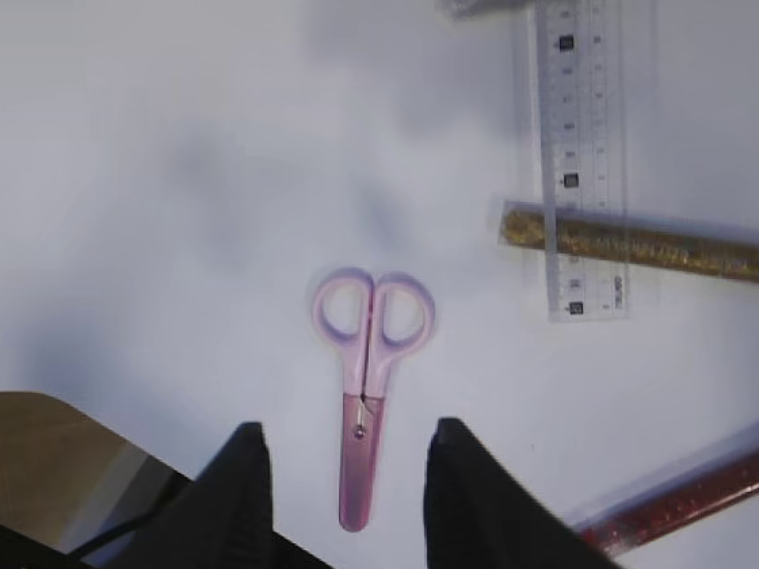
Operator: After going 25 centimetres forward, am I still short of the red glitter glue pen seen at [686, 493]?
Robot: No.
Operator: After going 9 centimetres forward, am I still short of the gold glitter glue pen seen at [639, 244]?
Robot: Yes.
Operator: How far do the fingertips need to slide left or right to match up with the gold glitter glue pen seen at [639, 244]? Report lengths in cm. Count right as positive.
Robot: +11.5
Operator: I need to line up with the red glitter glue pen seen at [686, 493]. How far sideways? Report lengths in cm. Count right as positive.
Robot: +14.1
